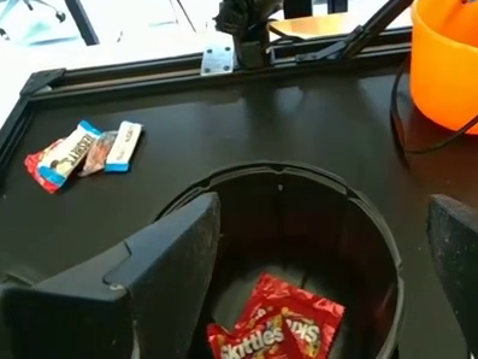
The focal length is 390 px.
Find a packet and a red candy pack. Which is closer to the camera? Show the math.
Packet: at (94, 164), depth ~ 50.1 cm
Red candy pack: at (311, 312), depth ~ 34.4 cm
Depths: 34.4 < 50.1
Closer to the camera: red candy pack
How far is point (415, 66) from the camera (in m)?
0.47
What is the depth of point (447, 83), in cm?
42.6
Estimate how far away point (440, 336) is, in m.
0.33
